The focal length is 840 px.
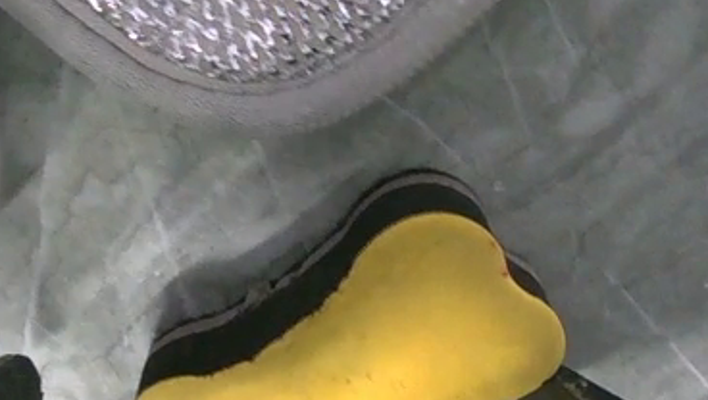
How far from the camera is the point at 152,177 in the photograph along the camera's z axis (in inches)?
5.54

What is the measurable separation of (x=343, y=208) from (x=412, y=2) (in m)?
0.04

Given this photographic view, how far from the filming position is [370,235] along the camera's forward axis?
0.417 ft

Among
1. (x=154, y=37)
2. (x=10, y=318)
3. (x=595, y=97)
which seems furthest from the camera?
(x=10, y=318)

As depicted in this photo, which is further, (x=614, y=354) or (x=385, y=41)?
(x=614, y=354)

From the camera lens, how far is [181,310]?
15.2 centimetres

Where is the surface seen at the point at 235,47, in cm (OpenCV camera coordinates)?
(-1.6, -2.0, 11.2)

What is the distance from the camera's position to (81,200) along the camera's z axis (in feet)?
0.47

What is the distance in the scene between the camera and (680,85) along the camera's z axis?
0.13 meters

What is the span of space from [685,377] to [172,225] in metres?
0.10

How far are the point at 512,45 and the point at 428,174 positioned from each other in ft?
0.08

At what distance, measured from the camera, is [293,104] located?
0.11m

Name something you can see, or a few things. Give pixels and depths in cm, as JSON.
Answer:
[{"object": "yellow eraser", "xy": [358, 347], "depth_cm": 12.6}]

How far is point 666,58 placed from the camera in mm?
128

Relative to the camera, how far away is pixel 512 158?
0.14m

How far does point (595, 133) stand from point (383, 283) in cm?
4.2

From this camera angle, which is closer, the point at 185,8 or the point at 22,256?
the point at 185,8

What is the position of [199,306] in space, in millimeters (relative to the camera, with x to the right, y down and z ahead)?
(-29, 20, 152)
